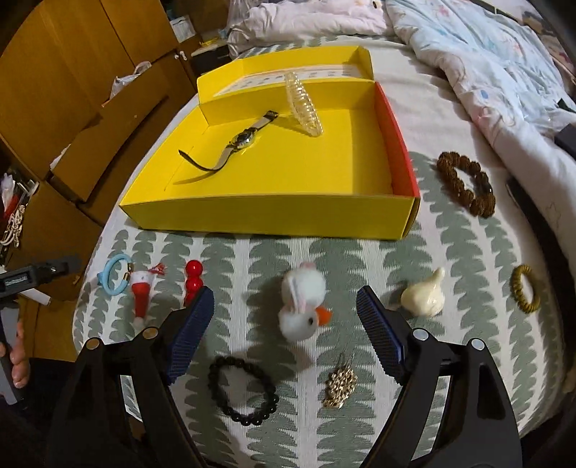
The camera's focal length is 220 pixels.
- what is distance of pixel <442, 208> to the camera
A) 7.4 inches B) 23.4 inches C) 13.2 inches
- A
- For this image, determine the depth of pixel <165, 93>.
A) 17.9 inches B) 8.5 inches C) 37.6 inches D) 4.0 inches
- C
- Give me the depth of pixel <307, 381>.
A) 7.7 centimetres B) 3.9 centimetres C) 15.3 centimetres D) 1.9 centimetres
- C
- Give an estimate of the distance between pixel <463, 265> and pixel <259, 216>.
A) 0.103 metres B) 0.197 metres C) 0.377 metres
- B
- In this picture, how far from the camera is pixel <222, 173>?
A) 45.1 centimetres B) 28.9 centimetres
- B
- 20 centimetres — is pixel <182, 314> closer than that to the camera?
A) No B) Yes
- B
